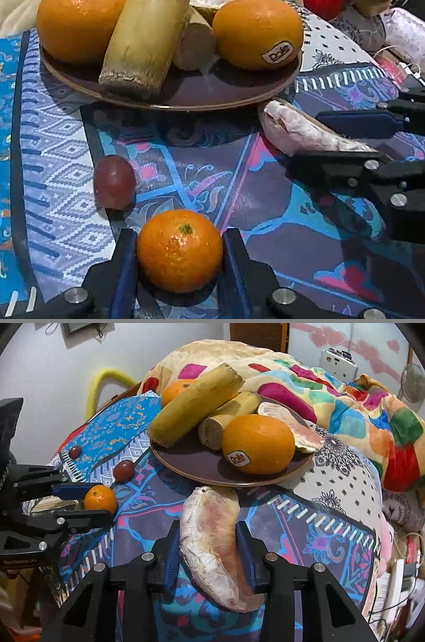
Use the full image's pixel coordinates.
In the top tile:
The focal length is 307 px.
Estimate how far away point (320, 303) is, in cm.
11.6
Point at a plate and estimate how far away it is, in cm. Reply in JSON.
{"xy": [210, 91], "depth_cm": 18.6}
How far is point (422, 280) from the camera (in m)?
0.124
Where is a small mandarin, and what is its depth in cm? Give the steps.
Pixel: (179, 249)
Edges: (137, 251), (223, 251)
Size in the image = 223 - 137 = 86 px
Physical size ~ 3.1 cm
Depth = focal length * physical size / size in the image = 307 * 3.1 / 86 = 11.1 cm
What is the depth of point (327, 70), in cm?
23.7
